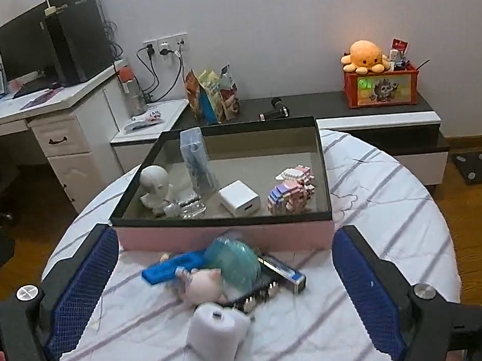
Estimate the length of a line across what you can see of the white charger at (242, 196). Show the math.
True size ~ 4.3 cm
Edges: (227, 209), (251, 189)
Size in pixels = sqrt((251 - 227)**2 + (209 - 189)**2) = 31 px
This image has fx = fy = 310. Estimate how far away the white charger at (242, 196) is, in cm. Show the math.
Depth = focal length * true size / size in pixels = 310 * 4.3 / 31 = 43.0 cm
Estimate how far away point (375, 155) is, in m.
0.459
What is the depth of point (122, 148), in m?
1.396
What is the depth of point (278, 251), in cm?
35.2
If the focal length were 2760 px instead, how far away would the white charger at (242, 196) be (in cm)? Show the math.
Depth = focal length * true size / size in pixels = 2760 * 4.3 / 31 = 382.8 cm
